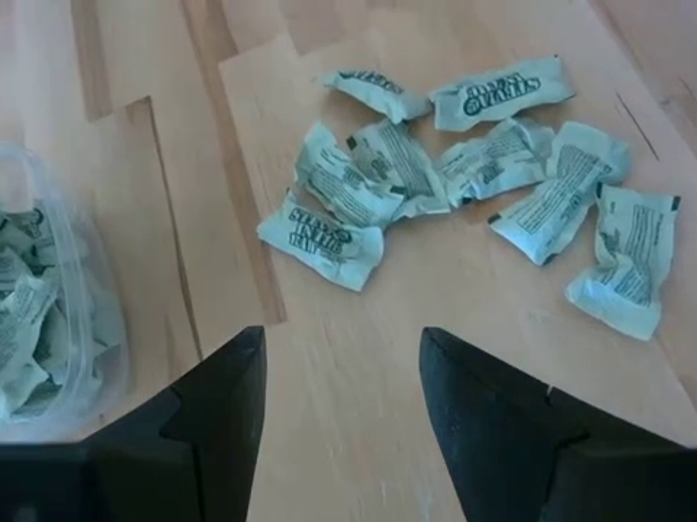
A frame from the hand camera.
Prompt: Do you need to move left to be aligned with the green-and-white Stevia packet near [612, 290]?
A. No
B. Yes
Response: A

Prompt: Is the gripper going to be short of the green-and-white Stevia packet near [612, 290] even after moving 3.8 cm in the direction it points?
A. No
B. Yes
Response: B

